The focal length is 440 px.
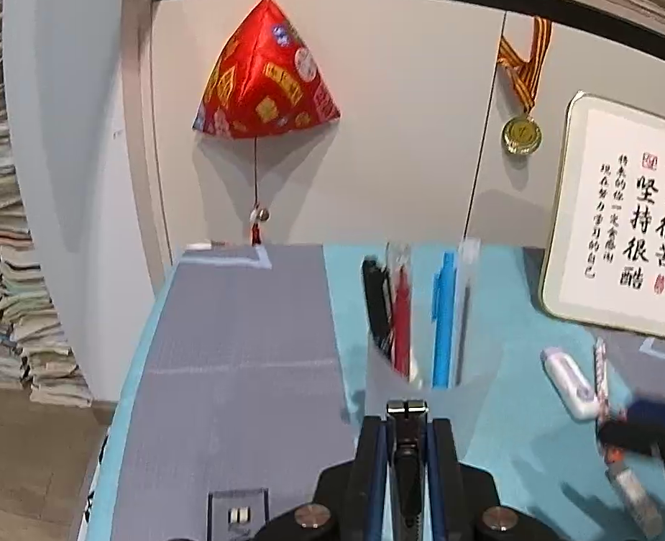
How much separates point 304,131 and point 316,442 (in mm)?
493

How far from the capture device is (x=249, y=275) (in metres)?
0.465

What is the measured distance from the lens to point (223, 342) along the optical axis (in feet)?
1.227

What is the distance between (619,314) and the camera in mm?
389

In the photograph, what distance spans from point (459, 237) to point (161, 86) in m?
0.560

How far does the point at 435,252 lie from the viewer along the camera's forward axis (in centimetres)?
51.3

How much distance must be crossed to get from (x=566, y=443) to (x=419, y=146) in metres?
0.507

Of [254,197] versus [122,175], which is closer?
[122,175]

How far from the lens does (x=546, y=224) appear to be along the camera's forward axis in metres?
0.735

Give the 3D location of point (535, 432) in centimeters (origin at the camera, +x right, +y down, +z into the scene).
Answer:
(15.1, 12.1, 29.0)

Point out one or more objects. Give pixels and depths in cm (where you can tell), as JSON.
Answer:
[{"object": "control panel", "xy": [238, 516], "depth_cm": 23.7}, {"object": "teal desk mat", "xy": [511, 355]}, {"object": "translucent pen cup", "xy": [410, 365]}, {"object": "red-and-white patterned pen", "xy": [601, 373], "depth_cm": 32.9}, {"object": "framed calligraphy board", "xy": [633, 218], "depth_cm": 37.7}]

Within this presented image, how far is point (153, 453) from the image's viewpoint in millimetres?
272

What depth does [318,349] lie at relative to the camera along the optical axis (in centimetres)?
36.8

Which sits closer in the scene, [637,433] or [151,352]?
[637,433]

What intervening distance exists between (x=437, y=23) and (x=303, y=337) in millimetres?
488

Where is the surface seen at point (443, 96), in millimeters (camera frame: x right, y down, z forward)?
(158, -268, 622)

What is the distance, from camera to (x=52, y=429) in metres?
0.874

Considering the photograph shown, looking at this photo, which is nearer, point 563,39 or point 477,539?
point 477,539
